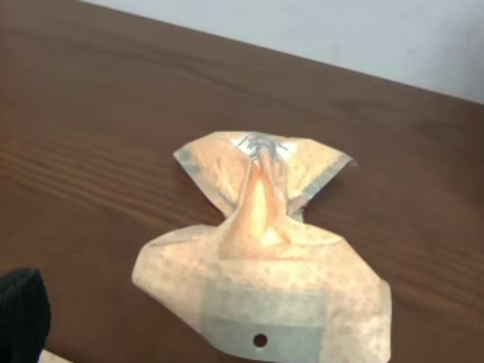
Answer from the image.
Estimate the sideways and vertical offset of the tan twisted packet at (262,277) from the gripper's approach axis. 0.9 centimetres to the left, 11.6 centimetres down.
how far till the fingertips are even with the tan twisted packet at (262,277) 12.9 centimetres.
